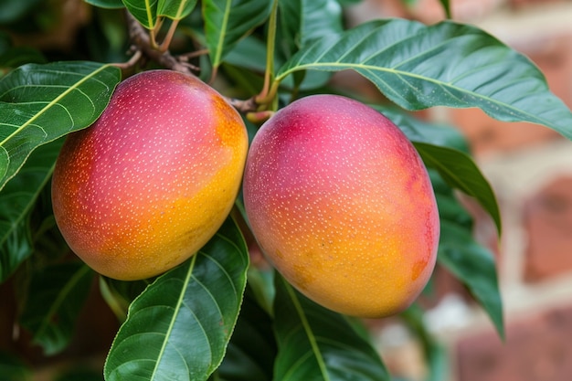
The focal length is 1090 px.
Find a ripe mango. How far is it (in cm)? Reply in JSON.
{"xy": [342, 206], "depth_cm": 48.5}
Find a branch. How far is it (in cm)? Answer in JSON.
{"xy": [174, 63], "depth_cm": 55.1}
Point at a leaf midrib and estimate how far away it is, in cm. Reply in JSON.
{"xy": [412, 76], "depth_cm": 52.9}
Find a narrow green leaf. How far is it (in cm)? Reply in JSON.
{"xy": [466, 251], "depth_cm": 67.1}
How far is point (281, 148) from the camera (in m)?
0.500
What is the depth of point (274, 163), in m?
0.499
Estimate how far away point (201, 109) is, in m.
0.497
